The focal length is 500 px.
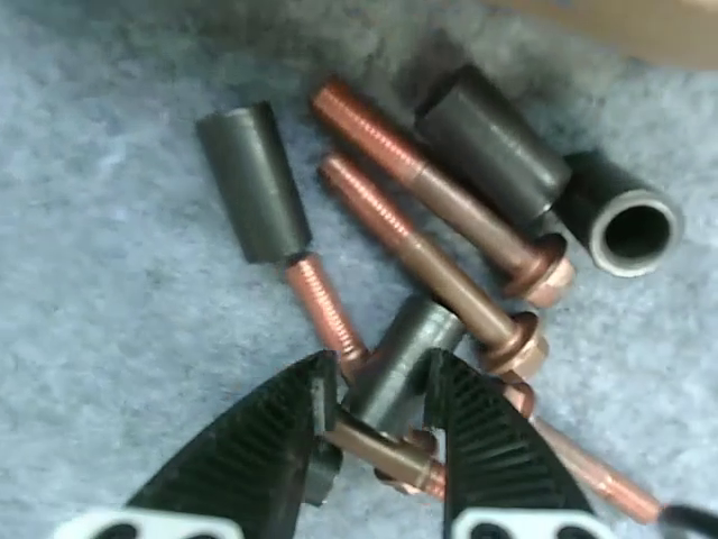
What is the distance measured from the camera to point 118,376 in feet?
0.47

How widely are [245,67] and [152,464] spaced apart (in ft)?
0.39

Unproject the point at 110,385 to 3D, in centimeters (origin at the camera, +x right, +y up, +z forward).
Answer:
(-7.5, -3.3, 14.5)

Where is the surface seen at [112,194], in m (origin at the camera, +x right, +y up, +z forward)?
(-0.064, 0.018, 0.125)

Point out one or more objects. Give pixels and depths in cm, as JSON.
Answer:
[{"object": "sleeve", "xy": [407, 341], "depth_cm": 12.2}]

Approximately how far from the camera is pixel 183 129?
11.9 cm

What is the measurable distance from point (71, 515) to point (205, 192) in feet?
0.40

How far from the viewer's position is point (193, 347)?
0.14 m

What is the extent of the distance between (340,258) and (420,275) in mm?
21

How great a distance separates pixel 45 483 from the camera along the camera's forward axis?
0.524 feet

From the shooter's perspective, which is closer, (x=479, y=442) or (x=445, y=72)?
(x=479, y=442)

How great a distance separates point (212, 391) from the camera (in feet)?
0.48

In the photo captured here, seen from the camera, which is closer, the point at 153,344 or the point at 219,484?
the point at 219,484

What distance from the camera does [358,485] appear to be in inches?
6.19

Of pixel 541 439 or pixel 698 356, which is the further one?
pixel 698 356

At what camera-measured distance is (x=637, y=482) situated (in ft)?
0.51

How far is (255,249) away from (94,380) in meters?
0.07

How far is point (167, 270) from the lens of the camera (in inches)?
5.18
